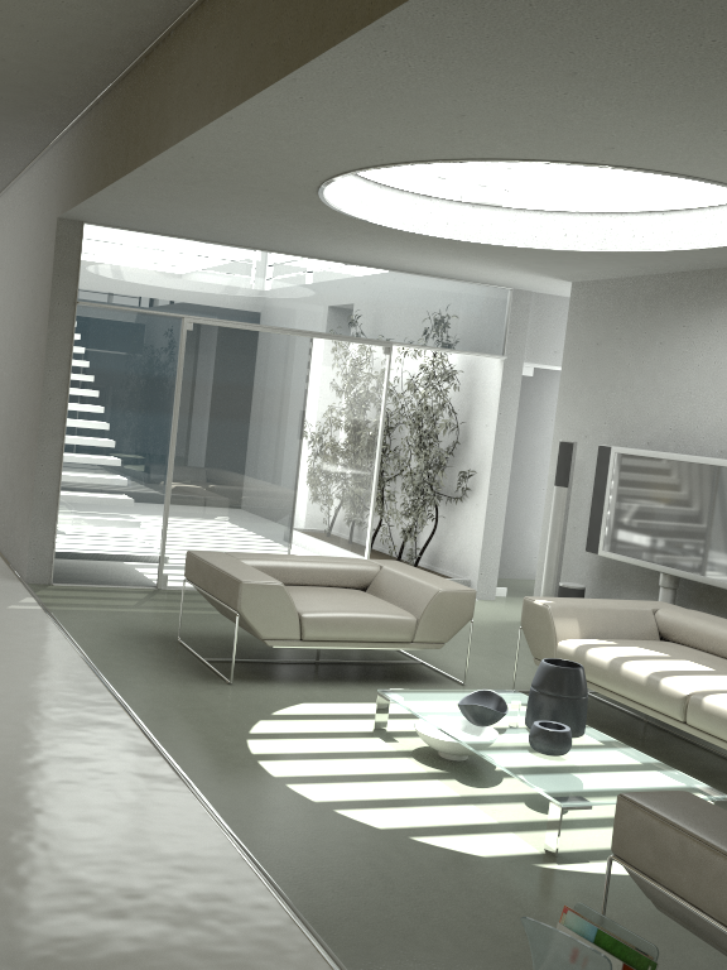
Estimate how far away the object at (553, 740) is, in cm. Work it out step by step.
Opposite edges: (528, 737), (572, 737)
Actual size ≈ 18.4 cm
Apparent size = 572 - 528 = 44 px
Focal length ≈ 1120 px
Distance = focal length * actual size / apparent size = 1120 * 18.4 / 44 = 468.4 cm
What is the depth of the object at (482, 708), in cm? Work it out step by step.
Opposite edges: (457, 706), (507, 706)
Actual size ≈ 22.5 cm
Apparent size = 507 - 457 = 50 px
Distance = focal length * actual size / apparent size = 1120 * 22.5 / 50 = 504.0 cm
